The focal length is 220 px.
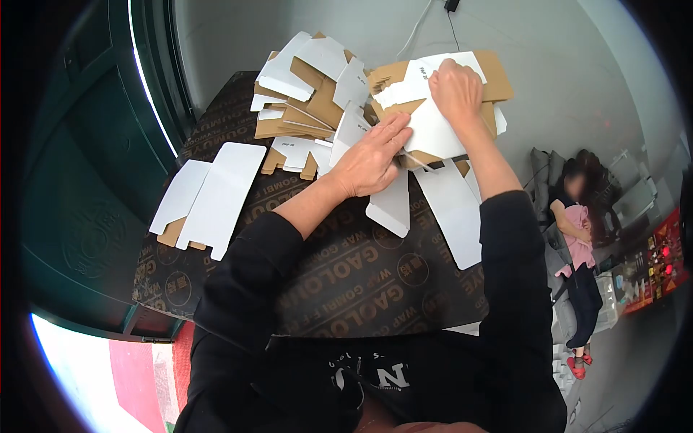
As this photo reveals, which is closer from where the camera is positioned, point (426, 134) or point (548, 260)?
point (426, 134)

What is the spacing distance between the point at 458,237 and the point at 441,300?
0.454 ft

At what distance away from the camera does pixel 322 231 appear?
0.388 meters

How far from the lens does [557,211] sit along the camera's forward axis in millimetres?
976

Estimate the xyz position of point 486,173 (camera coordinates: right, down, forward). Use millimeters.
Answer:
(177, -64, 266)

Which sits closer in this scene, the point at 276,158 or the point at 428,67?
the point at 428,67

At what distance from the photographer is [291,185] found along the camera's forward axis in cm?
41.8

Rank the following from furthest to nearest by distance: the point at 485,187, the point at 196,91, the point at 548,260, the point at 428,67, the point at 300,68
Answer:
the point at 548,260
the point at 196,91
the point at 300,68
the point at 428,67
the point at 485,187

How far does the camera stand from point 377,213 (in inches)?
14.65

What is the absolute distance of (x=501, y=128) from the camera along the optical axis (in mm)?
375

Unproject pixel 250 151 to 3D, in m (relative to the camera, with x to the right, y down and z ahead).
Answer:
(-0.227, -0.143, 0.410)

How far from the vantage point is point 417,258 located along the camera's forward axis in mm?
404

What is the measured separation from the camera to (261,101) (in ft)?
1.234

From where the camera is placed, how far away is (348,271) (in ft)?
1.199

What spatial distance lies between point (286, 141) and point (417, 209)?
1.049ft

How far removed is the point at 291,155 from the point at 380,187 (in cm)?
22.4

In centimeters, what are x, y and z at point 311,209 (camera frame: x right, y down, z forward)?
(-6.3, -1.3, 29.3)

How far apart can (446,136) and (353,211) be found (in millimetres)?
218

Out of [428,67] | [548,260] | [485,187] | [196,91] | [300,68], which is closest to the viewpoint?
[485,187]

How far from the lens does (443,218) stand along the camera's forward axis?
1.480ft

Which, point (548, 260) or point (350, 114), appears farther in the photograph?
point (548, 260)

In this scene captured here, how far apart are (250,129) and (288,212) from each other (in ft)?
1.083

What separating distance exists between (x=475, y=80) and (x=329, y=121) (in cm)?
27.4
